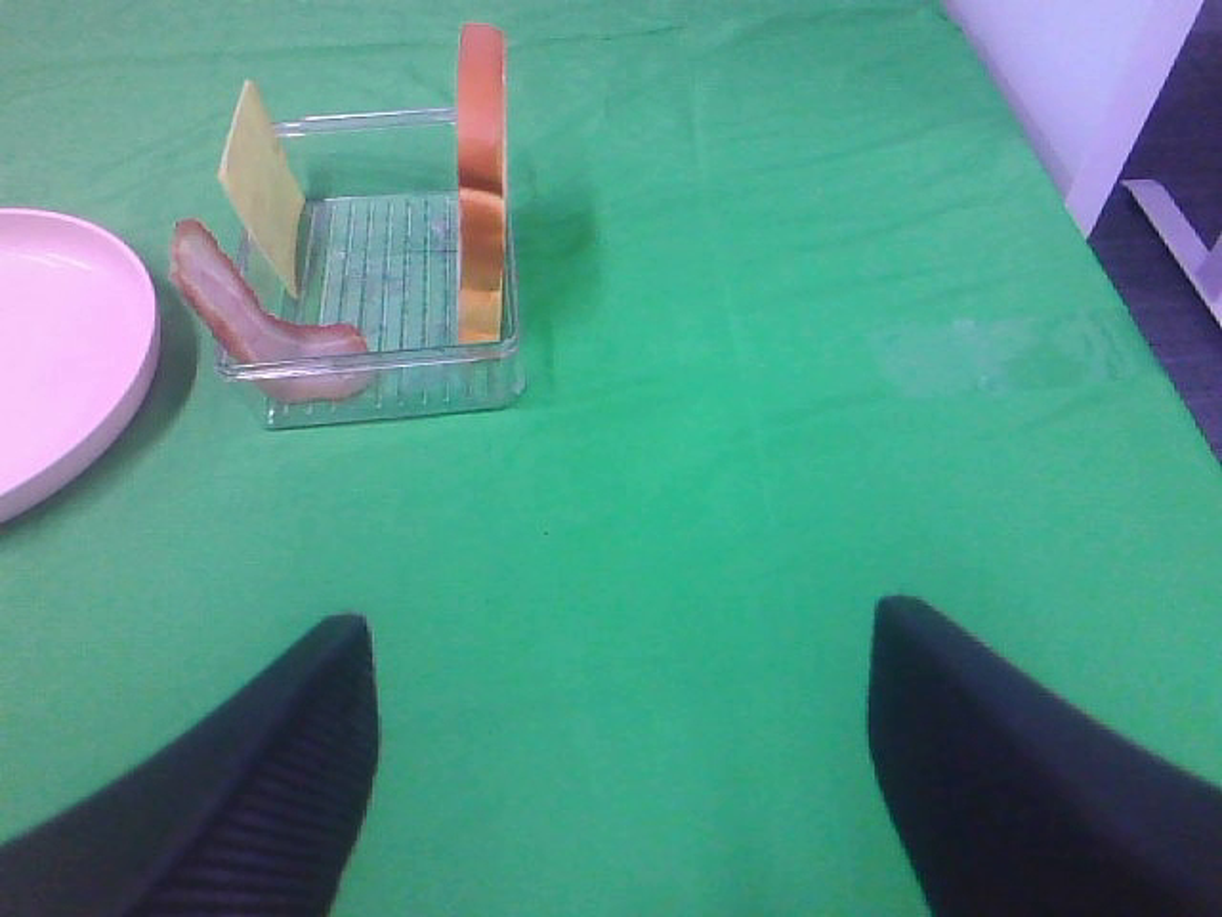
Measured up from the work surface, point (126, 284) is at 1.7 centimetres.
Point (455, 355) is 3.8 centimetres above the work surface.
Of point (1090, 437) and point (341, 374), point (341, 374) is higher.
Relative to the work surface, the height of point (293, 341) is 2.2 centimetres.
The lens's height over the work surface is 35.3 centimetres.
